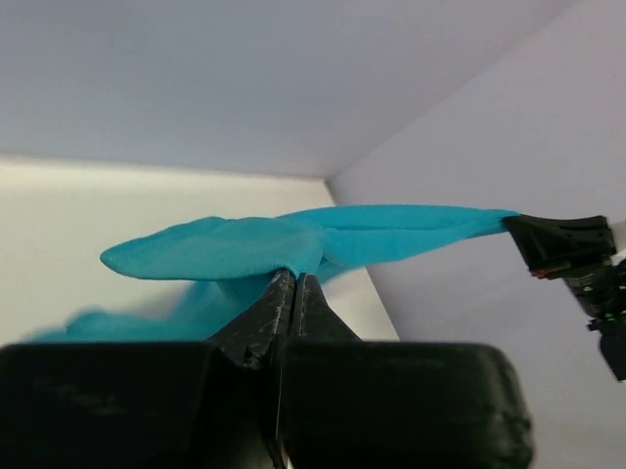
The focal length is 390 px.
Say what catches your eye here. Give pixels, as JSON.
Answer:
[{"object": "pinched t-shirt", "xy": [255, 247]}]

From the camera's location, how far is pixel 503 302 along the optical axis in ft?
2.77

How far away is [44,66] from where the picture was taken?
0.38 metres

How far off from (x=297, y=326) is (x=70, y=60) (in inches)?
17.05

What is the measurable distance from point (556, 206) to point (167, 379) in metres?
0.90

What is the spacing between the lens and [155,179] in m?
0.63

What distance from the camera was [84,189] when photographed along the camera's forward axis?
531 millimetres

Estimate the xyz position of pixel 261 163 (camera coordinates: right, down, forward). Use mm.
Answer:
(-105, -153, 789)

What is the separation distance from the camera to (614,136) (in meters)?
0.71

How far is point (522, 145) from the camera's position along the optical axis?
796mm

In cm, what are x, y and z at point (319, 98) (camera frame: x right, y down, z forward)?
(1.1, -23.7, 65.0)

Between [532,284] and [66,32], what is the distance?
0.88 metres

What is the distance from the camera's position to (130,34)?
38.9cm

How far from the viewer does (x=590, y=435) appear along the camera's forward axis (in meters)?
0.77

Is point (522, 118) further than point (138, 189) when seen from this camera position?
Yes

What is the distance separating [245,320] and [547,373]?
36.26 inches

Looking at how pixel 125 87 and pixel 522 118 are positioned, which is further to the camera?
pixel 522 118
